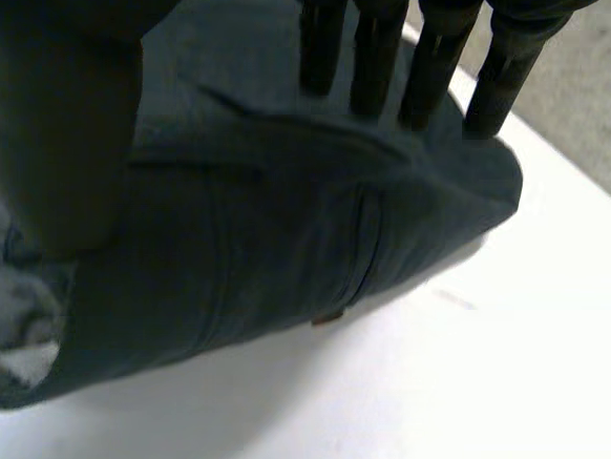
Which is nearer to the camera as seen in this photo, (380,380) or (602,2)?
(380,380)

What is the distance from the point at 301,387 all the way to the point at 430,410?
6.8 cm

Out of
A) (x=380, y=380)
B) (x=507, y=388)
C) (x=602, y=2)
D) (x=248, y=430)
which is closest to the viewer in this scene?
(x=248, y=430)

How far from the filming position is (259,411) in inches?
6.51

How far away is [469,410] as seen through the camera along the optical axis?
208 millimetres

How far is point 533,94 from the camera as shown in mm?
647

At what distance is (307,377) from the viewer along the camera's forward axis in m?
0.182

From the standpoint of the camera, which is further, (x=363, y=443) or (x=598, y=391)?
(x=598, y=391)

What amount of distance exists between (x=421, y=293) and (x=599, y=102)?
54.4 cm

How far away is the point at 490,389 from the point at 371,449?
0.300ft

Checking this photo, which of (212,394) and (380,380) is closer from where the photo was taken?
(212,394)

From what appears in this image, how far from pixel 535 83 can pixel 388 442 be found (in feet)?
2.138

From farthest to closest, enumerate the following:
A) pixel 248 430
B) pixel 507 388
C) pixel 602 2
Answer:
pixel 602 2 > pixel 507 388 > pixel 248 430

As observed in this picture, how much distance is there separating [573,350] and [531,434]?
0.324 ft

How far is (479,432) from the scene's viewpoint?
20.2 cm

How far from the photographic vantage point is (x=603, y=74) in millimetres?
584

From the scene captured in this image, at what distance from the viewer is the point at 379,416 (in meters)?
0.184

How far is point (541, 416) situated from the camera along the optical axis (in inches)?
9.03

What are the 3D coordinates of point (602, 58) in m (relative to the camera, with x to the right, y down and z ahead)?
(0.422, -0.243, 0.580)

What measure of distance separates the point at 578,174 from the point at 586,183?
0.063ft

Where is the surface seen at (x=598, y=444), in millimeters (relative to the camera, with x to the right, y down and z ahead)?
(168, 124, 235)

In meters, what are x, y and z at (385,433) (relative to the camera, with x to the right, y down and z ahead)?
(0.035, 0.089, 0.179)

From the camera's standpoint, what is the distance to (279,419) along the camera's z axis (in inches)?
6.51
